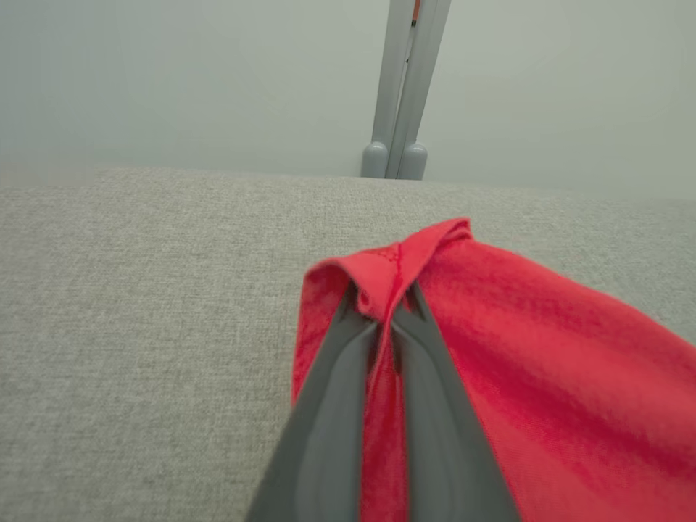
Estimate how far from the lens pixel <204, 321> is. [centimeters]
approx. 15.4 cm

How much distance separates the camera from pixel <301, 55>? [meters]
approx. 0.453 m

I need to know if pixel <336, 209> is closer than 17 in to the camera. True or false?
true

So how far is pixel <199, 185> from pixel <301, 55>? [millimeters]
approx. 310 mm

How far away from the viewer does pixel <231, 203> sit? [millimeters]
approx. 221 mm

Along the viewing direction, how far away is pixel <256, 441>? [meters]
approx. 0.122 m

